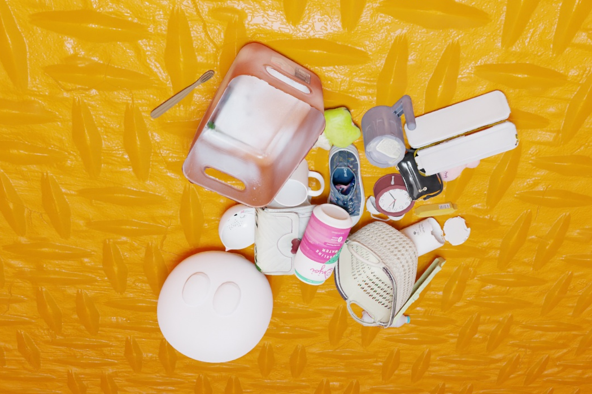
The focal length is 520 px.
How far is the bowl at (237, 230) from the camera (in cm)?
118.8
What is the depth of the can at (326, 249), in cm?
111.6
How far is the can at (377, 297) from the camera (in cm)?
137.3
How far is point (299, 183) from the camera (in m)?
1.068
